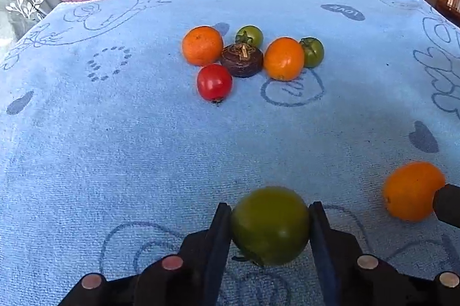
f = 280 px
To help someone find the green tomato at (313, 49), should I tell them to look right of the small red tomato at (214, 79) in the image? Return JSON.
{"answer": "yes"}
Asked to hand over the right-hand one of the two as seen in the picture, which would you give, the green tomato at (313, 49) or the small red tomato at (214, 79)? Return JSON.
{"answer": "the green tomato"}
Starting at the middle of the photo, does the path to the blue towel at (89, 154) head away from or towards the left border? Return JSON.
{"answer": "towards"}
